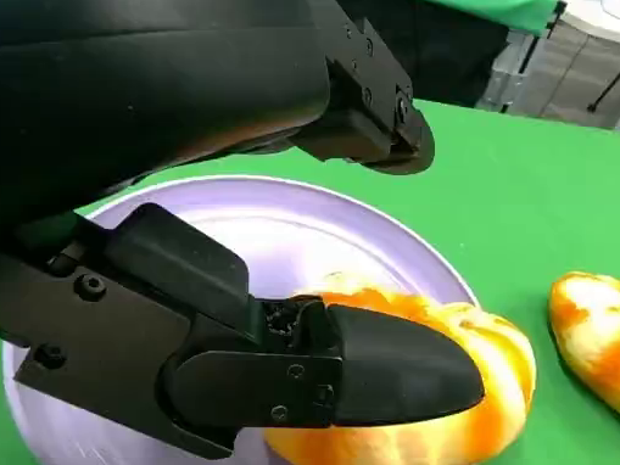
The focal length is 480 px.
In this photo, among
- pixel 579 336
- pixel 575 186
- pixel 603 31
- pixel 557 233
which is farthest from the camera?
pixel 603 31

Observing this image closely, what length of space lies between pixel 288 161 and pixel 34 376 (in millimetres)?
285

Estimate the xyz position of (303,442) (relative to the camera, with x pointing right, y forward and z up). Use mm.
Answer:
(-2, 147, -65)

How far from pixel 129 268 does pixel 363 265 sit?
0.626 feet

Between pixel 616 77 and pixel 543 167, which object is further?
pixel 616 77

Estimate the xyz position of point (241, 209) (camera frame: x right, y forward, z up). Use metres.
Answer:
(-0.039, 0.278, 0.013)

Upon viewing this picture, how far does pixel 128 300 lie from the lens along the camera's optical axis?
3.24 inches

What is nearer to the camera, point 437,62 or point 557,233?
point 557,233

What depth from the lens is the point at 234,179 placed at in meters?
0.27

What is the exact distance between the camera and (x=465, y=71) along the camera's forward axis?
0.86 meters

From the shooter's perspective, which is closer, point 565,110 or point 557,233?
point 557,233

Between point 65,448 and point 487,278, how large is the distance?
0.765ft

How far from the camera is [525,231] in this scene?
0.34 m

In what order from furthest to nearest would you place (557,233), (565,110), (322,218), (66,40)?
1. (565,110)
2. (557,233)
3. (322,218)
4. (66,40)

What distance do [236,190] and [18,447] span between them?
157 millimetres

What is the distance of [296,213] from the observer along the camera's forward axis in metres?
0.28

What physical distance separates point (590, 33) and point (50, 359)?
1021 millimetres

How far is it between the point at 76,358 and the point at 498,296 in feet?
0.81

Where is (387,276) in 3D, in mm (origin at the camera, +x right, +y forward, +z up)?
(43, 260, -24)

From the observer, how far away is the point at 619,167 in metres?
0.47

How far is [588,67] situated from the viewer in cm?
322.0

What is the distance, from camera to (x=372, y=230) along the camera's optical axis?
275 millimetres

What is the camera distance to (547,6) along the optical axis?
795 millimetres
